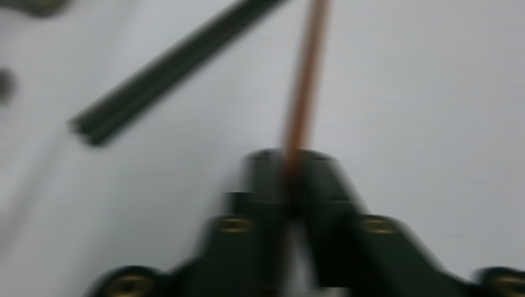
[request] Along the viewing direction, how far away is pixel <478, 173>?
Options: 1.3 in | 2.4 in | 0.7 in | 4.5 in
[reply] 4.5 in
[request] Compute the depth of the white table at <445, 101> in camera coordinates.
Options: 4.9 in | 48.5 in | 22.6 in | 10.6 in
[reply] 4.9 in
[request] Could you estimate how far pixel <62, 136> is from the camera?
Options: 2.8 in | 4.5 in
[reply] 4.5 in
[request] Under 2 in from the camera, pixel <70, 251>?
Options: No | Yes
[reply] No
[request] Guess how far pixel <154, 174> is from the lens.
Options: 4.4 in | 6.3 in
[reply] 4.4 in
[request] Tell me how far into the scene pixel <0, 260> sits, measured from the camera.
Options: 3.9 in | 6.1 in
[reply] 3.9 in
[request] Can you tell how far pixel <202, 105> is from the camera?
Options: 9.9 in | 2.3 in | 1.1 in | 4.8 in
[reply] 4.8 in
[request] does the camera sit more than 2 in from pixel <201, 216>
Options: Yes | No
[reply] Yes
